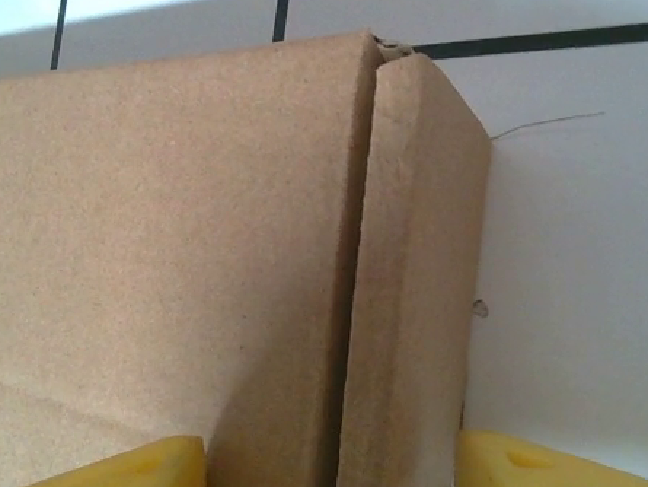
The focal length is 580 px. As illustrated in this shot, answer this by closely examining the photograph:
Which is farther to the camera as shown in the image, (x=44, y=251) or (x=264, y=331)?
(x=44, y=251)

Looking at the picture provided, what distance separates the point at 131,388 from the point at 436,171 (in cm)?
6.9

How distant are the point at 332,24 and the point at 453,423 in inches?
4.07

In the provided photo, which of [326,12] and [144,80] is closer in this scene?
[144,80]

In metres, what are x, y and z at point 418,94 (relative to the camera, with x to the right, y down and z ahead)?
(0.014, -0.023, 0.088)

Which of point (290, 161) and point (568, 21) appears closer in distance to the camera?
point (290, 161)

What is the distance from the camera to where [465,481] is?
0.289ft

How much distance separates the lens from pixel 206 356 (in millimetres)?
100

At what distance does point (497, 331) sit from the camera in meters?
0.123

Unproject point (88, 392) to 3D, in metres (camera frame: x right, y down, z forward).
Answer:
(-0.047, 0.030, 0.114)

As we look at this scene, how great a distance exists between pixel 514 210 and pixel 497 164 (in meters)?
0.011

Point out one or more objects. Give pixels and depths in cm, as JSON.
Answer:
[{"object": "top panel", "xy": [99, 247], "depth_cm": 11.7}, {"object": "thin stray fibre", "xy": [545, 123], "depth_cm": 12.3}, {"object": "side wall", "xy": [414, 306], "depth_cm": 9.2}]

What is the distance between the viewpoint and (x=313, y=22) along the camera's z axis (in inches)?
6.08

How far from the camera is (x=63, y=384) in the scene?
118mm

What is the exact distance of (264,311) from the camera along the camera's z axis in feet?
0.313

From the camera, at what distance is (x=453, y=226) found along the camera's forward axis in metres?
0.111

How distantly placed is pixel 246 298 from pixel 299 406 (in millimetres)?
20

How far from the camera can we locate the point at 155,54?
0.184 metres
